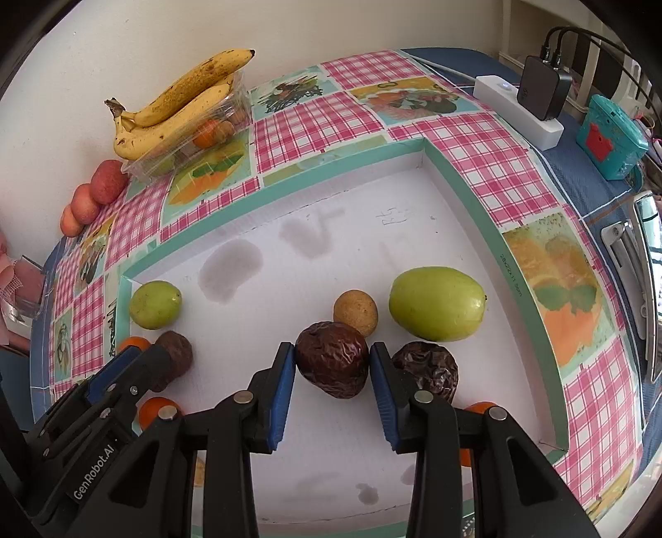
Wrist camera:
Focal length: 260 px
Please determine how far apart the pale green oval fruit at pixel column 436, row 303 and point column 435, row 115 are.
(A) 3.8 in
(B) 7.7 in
(B) 7.7 in
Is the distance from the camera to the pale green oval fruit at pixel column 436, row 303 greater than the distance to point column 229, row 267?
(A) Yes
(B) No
(B) No
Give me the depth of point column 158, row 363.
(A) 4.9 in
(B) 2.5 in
(A) 4.9 in
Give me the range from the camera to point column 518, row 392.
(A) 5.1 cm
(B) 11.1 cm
(B) 11.1 cm
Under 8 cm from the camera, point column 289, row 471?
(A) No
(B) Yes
(A) No
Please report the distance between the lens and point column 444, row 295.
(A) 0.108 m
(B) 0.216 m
(A) 0.108 m
